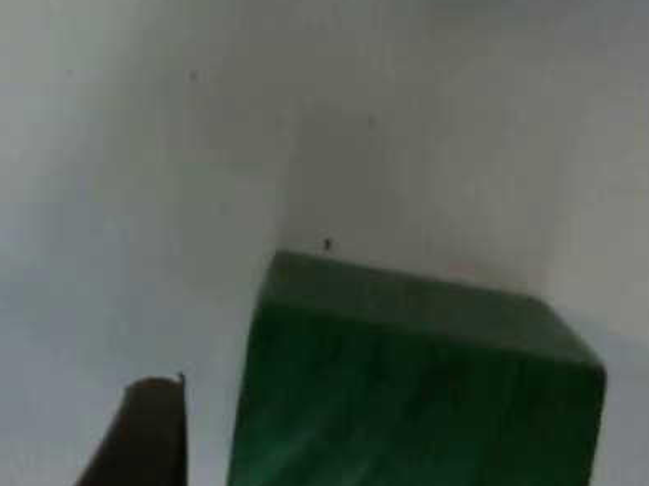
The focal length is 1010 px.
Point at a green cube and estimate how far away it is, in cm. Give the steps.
Location: (420, 413)
Opposite edges: (241, 397), (592, 452)
Size in pixels = √((592 - 241)² + (452 - 397)²) = 355 px
True size ≈ 4.9 cm
Distance from the camera = focal length · true size / size in pixels = 1010 · 4.9 / 355 = 13.9 cm
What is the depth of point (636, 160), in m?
0.182
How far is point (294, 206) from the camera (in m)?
0.192
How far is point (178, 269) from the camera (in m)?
0.196
